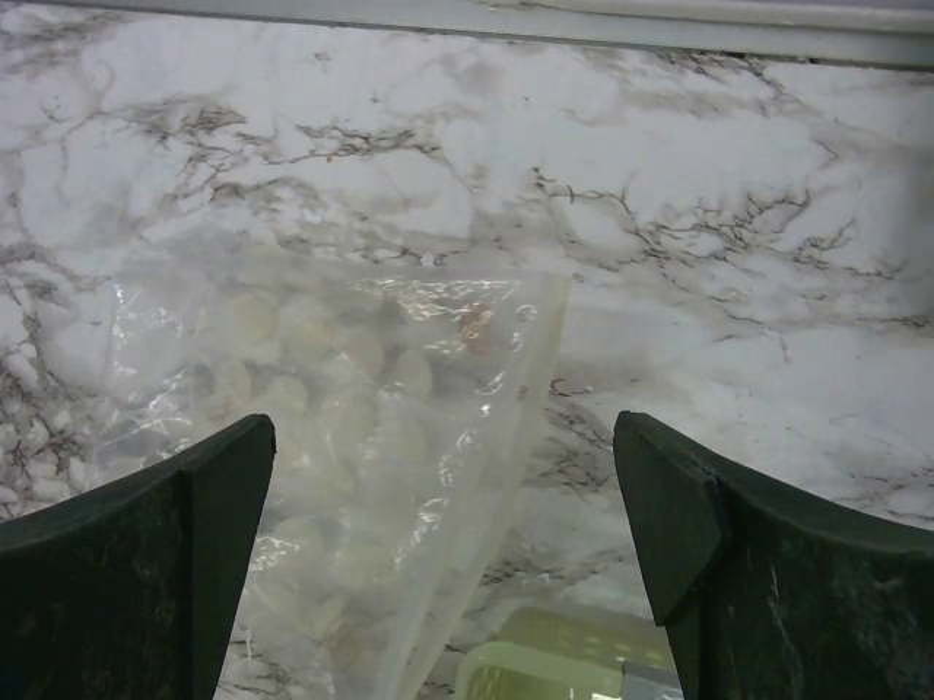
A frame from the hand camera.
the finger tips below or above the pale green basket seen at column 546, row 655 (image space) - above
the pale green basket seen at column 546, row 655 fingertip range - 138 millimeters
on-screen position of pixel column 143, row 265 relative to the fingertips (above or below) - above
